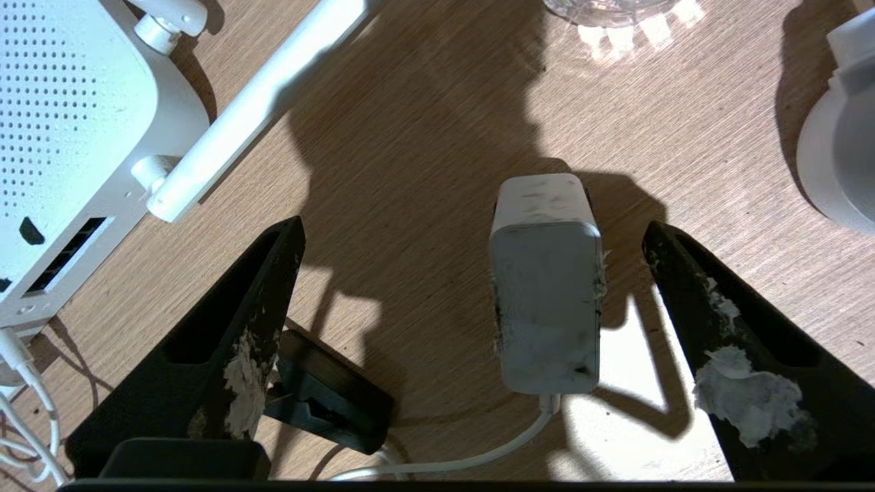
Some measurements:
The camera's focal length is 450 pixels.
From the image, the width of the small white cube-shaped adapter is estimated at 2.8 cm.
Tip to tip, the small white cube-shaped adapter measures about 6.5 cm.
